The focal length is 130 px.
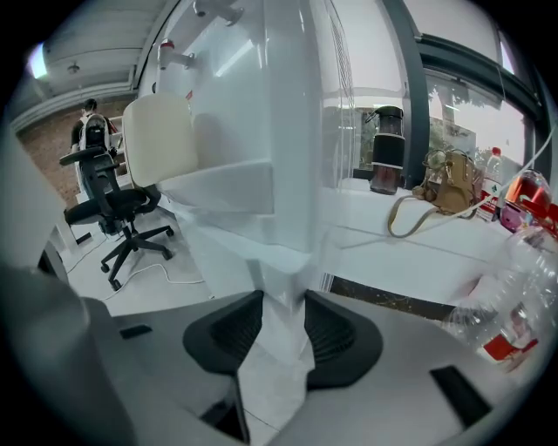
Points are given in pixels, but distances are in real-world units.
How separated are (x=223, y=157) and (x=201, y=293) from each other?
22.60 inches

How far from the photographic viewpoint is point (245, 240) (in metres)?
0.11

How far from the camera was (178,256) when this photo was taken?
705 millimetres

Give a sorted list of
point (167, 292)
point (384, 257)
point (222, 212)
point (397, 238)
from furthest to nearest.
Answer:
point (167, 292) → point (384, 257) → point (397, 238) → point (222, 212)

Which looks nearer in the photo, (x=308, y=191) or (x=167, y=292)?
(x=308, y=191)

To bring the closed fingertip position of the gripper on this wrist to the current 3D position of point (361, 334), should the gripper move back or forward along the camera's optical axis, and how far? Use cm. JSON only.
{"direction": "back", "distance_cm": 6.5}

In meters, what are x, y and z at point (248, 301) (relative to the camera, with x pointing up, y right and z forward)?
(-0.055, -0.023, 0.084)

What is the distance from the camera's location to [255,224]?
104mm

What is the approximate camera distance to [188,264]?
2.111 feet

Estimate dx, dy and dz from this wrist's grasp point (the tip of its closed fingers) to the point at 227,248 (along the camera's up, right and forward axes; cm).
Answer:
(3.1, -4.2, 0.7)

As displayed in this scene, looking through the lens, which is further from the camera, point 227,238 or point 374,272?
point 374,272

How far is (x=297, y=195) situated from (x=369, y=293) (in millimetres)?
497

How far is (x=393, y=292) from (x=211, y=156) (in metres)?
0.57

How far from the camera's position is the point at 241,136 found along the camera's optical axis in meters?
0.10

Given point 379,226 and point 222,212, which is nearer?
point 222,212

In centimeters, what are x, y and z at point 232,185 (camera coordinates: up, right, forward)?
(3.2, -3.9, 9.9)

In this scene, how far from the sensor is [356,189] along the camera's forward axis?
0.35 m

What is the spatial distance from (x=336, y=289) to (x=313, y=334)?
0.44m

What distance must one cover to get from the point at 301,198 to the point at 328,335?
89 mm

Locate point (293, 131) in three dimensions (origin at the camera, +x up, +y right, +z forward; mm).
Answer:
(48, 6, 59)

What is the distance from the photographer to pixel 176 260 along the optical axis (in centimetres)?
66.8

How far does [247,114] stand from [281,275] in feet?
0.49

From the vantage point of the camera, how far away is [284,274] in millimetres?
85

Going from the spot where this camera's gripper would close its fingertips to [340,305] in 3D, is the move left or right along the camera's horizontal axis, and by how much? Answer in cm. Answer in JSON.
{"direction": "right", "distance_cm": 4.5}

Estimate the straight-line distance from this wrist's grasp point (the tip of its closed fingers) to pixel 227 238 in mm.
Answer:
61

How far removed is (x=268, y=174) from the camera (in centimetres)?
7.3

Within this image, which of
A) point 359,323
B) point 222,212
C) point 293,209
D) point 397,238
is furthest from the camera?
point 397,238
